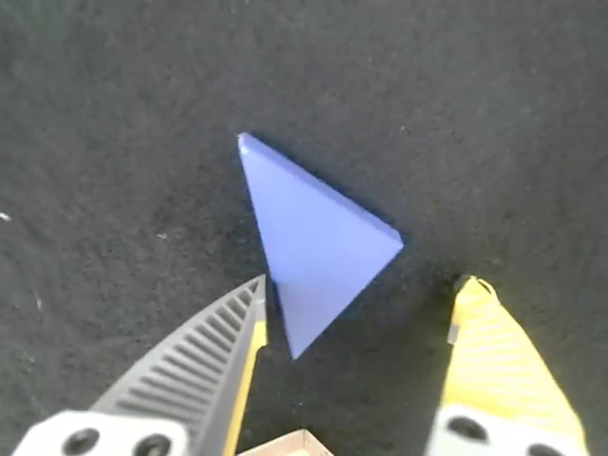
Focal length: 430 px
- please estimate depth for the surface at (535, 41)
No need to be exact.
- around 9cm
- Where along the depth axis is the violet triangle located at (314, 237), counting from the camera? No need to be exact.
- around 11cm
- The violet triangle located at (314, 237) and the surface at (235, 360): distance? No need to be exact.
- around 3cm
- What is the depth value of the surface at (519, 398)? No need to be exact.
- around 8cm
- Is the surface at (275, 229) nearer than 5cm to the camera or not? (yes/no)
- no
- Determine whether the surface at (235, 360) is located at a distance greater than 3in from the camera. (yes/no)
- yes
